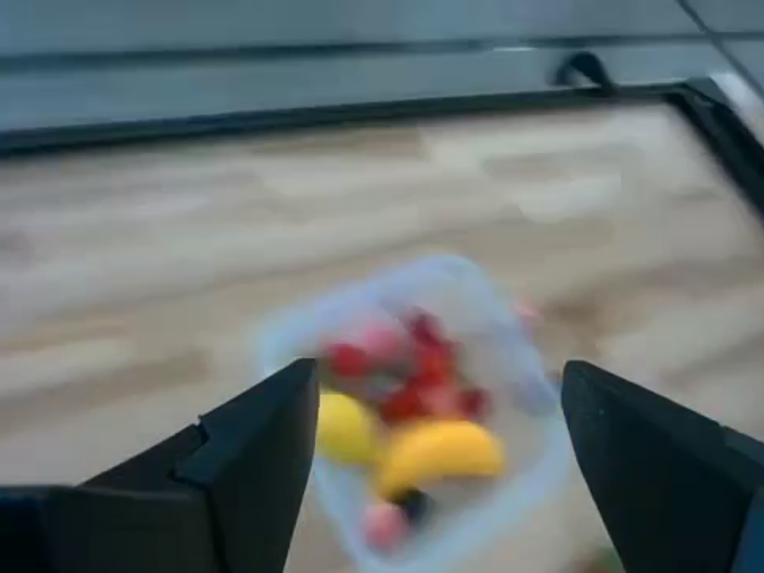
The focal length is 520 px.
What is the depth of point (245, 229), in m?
0.439
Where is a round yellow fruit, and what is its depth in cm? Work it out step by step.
Position in the image: (344, 428)
Opposite edges: (344, 464), (352, 398)
Size in pixels = √((352 - 344)² + (464 - 398)²) = 66 px
Real size ≈ 4.9 cm
Distance from the camera = focal length × real size / size in pixels = 520 × 4.9 / 66 = 38.6 cm
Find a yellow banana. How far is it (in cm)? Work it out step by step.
Position in the image: (438, 454)
Opposite edges: (428, 420), (441, 480)
Size in pixels = √((441 - 428)² + (480 - 420)²) = 61 px
Real size ≈ 4.4 cm
Distance from the camera = focal length × real size / size in pixels = 520 × 4.4 / 61 = 37.5 cm
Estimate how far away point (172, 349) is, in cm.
37.9
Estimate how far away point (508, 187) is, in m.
0.557
